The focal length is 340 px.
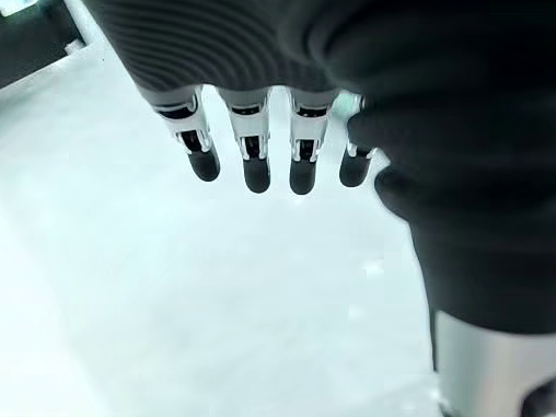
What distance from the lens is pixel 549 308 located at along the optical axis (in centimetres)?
6.7

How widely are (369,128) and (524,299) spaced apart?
0.046 m

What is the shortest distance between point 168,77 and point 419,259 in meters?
0.076

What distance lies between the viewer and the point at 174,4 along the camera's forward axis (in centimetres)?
7.0

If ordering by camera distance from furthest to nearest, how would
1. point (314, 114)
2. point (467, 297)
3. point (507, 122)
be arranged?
1. point (314, 114)
2. point (467, 297)
3. point (507, 122)

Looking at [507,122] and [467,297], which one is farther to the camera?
[467,297]

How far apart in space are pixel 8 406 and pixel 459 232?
0.218 meters

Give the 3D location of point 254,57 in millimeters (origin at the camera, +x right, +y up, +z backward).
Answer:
(-5, 34, -82)

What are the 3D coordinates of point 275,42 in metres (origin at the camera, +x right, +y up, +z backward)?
(0.000, 0.035, -0.076)

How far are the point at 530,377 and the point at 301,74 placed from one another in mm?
91

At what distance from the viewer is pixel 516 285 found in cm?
6.5

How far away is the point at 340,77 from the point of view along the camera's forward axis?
2.61 inches

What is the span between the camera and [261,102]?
121mm

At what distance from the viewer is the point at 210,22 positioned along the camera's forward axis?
7.4cm

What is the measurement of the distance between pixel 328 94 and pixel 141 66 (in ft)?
0.167

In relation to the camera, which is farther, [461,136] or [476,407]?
[476,407]

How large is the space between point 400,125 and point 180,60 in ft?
0.175

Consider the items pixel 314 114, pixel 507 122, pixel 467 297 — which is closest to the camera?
pixel 507 122

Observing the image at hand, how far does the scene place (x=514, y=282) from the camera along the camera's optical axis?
0.215ft

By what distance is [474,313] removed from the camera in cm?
7.6

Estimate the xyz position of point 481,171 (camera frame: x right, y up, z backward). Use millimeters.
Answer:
(34, 6, -57)

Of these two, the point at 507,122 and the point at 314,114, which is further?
the point at 314,114

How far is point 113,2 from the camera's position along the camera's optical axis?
0.071 meters
